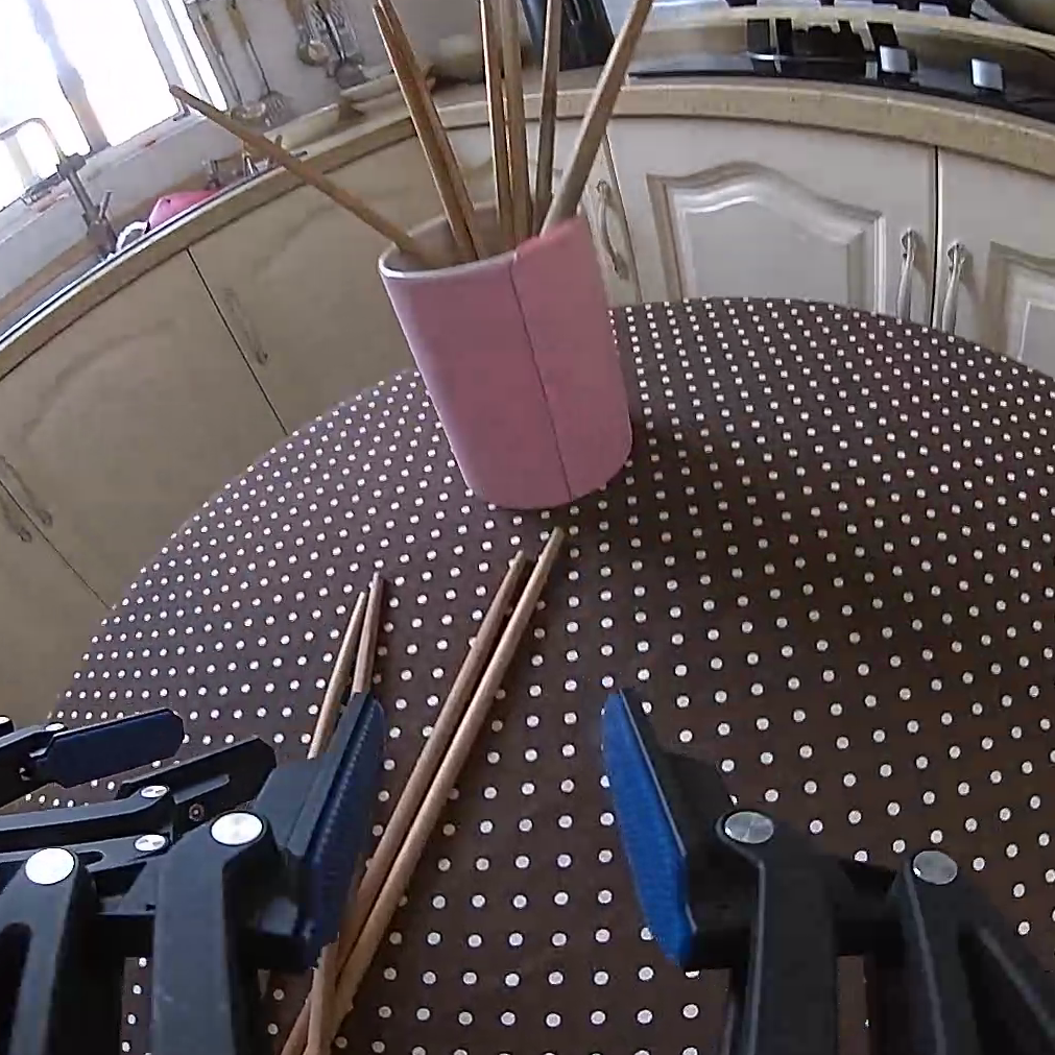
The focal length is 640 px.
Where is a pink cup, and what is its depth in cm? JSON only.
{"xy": [509, 336], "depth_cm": 20.7}
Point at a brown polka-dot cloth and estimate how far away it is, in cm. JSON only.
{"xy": [881, 572], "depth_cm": 19.4}
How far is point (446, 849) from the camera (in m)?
0.174
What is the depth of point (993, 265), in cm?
38.1
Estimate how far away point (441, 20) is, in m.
1.245
